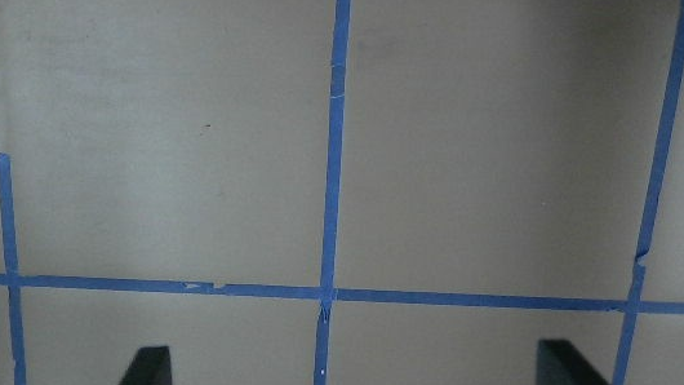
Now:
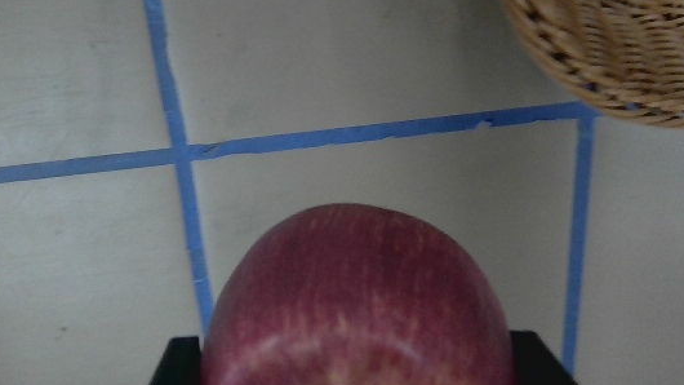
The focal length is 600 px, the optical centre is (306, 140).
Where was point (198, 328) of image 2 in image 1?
[322, 144]
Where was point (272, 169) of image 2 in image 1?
[417, 1]
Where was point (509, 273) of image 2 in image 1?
[603, 134]
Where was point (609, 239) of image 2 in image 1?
out of view
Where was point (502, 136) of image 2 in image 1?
[616, 1]
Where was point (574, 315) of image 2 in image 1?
[655, 188]
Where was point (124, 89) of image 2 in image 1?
out of view
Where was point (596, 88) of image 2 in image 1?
out of view
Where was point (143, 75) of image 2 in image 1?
out of view
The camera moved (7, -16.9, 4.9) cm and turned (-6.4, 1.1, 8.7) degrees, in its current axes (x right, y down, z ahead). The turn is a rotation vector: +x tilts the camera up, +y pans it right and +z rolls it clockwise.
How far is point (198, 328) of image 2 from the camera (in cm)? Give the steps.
Match in image 1: (322, 144)
Lens distortion: small
Without the rotation = (322, 144) rotated by (6.4, -1.1, -8.7) degrees = (306, 75)
Disparity in y = 75 - 328 = -253 px
Pixels from centre = 75 - 140 = -65 px
Depth = (focal length * move down - pixels from centre * move ahead) / disparity = (600 * (-16.9) - (-65) * 4.9) / (-253) = (-10140 - (-318.5)) / (-253) = -9821.5 / (-253) = 38.8 cm
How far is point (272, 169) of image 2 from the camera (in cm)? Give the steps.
Match in image 1: (417, 1)
Lens distortion: small
Without the rotation = (417, 1) rotated by (6.4, -1.1, -8.7) degrees = (381, -86)
Disparity in y = -86 - 169 = -255 px
Pixels from centre = -86 - 140 = -226 px
Depth = (focal length * move down - pixels from centre * move ahead) / disparity = (600 * (-16.9) - (-226) * 4.9) / (-255) = (-10140 - (-1107.4)) / (-255) = -9032.6 / (-255) = 35.4 cm
